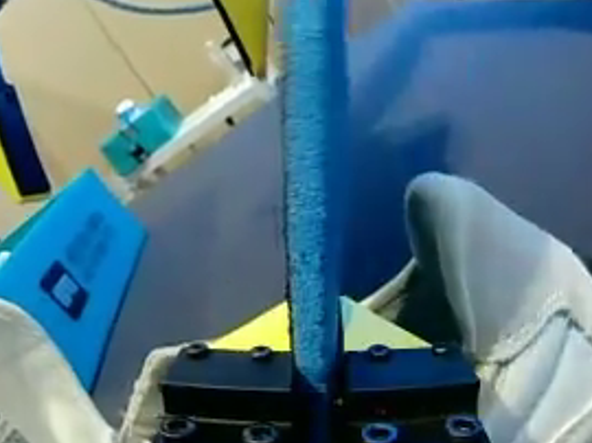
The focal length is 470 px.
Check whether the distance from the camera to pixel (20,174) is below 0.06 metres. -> no
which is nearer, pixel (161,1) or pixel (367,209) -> pixel (367,209)
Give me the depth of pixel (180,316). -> 0.42 metres
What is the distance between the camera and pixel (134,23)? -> 2.10 metres
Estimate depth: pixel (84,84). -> 2.29 metres
